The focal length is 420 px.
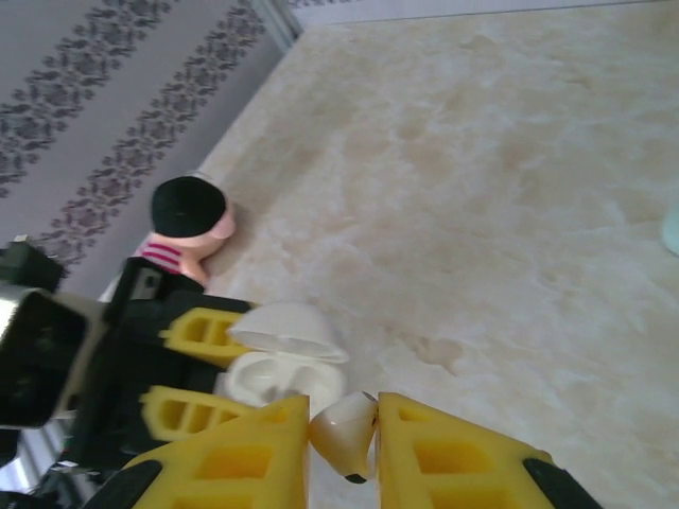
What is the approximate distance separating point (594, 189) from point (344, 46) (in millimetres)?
470

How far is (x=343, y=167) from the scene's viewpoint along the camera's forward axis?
0.525 meters

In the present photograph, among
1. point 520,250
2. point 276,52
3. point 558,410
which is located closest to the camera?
point 558,410

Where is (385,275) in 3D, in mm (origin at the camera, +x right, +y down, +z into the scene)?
(46, 16, 416)

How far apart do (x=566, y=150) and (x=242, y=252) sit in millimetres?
379

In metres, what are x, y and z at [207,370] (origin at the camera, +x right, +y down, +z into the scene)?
(-0.064, 0.054, 0.200)

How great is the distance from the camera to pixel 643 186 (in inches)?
13.38

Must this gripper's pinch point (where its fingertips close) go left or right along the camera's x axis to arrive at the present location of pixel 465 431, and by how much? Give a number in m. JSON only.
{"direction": "right", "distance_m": 0.021}

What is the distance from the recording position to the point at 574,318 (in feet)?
1.035

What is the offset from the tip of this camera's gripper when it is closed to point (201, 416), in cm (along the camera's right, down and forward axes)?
(-5.5, 2.6, 7.0)

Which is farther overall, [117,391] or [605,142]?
[605,142]

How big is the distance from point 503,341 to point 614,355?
0.075m

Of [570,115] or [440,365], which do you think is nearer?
[440,365]

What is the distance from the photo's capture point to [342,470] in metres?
0.089

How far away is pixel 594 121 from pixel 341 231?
0.891ft

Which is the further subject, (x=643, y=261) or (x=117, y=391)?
(x=643, y=261)

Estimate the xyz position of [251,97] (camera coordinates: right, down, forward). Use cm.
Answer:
(-16.6, -30.6, 78.5)

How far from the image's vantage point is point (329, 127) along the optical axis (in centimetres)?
58.0

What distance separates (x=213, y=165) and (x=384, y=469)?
66.9 cm

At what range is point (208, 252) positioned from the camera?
1.776 ft

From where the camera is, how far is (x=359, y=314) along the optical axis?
408 mm

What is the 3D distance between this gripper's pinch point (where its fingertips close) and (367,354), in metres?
0.295

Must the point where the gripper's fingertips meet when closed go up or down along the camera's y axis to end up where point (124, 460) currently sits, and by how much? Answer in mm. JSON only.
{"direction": "down", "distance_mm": 45}

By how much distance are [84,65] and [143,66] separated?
0.275 ft

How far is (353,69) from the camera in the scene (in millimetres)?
622

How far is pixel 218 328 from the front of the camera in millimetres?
175

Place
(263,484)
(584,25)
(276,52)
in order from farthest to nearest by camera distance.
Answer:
(276,52)
(584,25)
(263,484)
